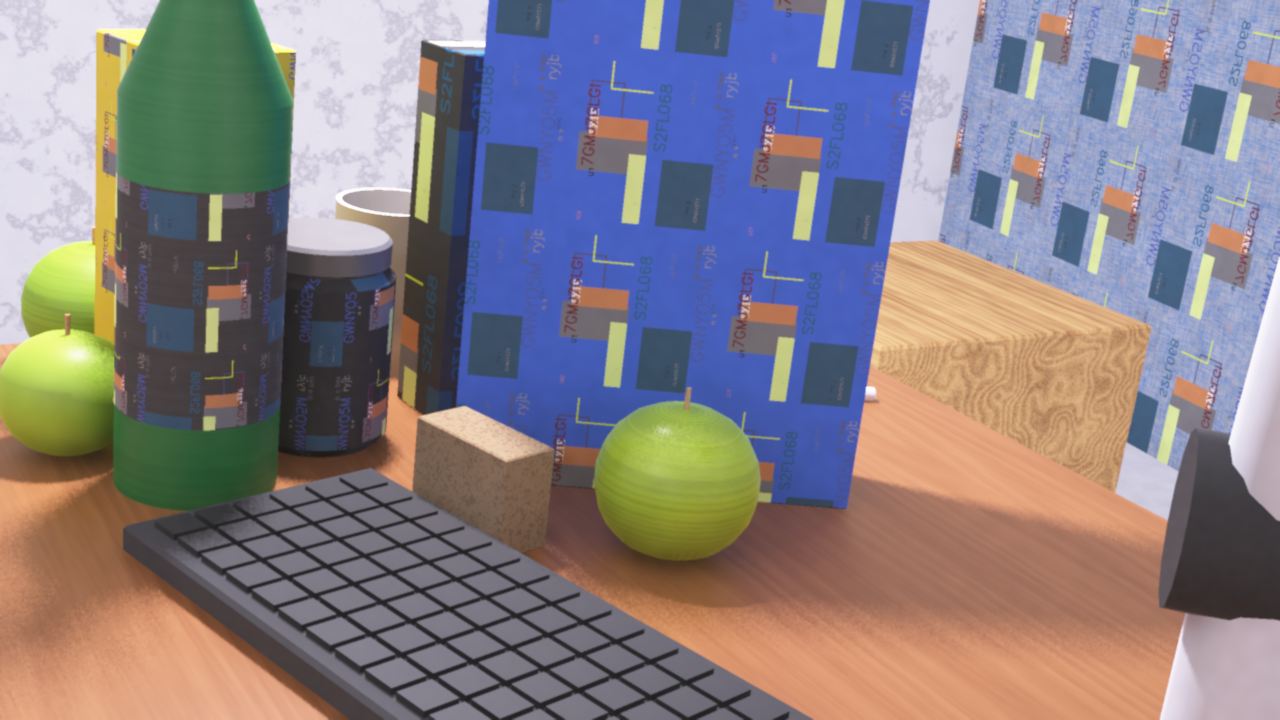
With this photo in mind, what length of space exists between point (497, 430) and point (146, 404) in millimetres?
158

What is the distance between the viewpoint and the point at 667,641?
0.64 m

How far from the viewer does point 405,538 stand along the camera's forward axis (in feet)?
2.29

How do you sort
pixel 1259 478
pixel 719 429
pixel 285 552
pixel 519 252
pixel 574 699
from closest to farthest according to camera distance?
pixel 1259 478
pixel 574 699
pixel 285 552
pixel 719 429
pixel 519 252

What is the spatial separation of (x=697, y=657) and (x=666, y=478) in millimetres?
101

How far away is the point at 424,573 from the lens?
0.67m

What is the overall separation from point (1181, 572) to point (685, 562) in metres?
0.28

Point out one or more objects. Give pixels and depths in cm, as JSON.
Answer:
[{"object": "box", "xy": [485, 475], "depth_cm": 72.0}, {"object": "jar", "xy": [335, 337], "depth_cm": 79.1}]

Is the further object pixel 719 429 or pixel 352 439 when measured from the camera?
pixel 352 439

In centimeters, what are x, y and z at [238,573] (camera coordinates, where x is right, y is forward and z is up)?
(-16.2, 64.9, -8.6)

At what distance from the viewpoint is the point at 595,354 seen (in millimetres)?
793

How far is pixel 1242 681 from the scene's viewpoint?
1.687ft

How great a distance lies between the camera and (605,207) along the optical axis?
0.77 m

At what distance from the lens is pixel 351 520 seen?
2.324ft

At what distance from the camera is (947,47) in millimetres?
4213

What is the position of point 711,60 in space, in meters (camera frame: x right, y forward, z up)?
(0.033, 0.750, 0.140)

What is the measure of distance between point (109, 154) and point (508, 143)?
0.21 metres

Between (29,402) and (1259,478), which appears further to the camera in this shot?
(29,402)
